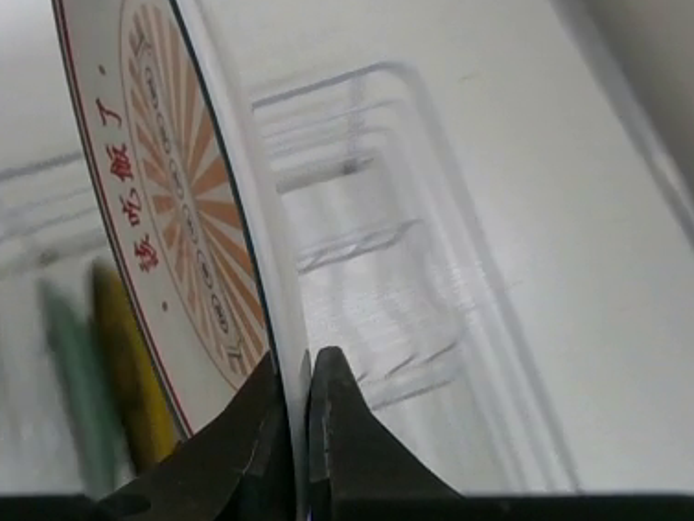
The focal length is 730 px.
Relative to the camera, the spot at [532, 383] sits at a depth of 0.52 m.
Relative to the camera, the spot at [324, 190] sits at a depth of 0.55 m.
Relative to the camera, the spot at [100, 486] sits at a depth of 0.39 m.
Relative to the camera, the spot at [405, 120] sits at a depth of 0.57 m.
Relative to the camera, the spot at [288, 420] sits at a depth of 0.11 m.
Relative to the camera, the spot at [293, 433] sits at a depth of 0.10 m.
